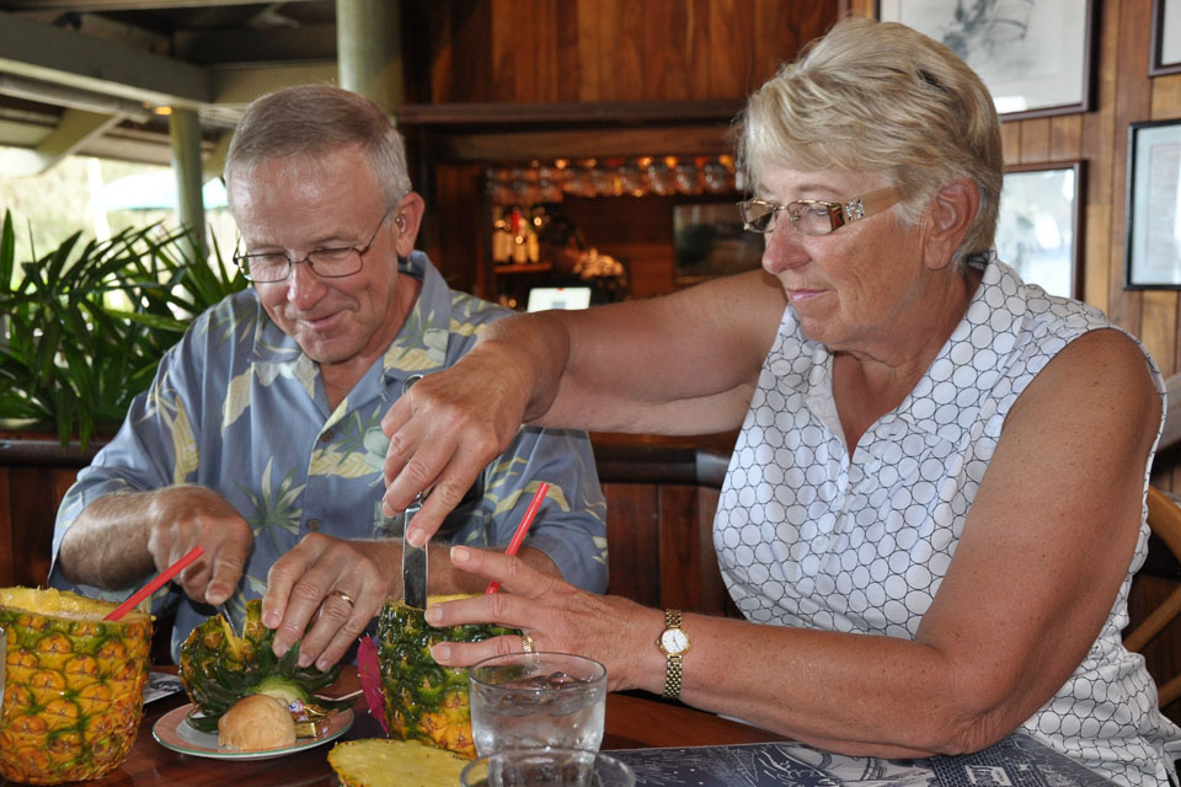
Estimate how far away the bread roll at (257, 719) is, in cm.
106.0
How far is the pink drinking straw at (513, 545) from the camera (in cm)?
103.1
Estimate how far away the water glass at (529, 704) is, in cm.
87.1
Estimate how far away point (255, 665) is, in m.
1.11
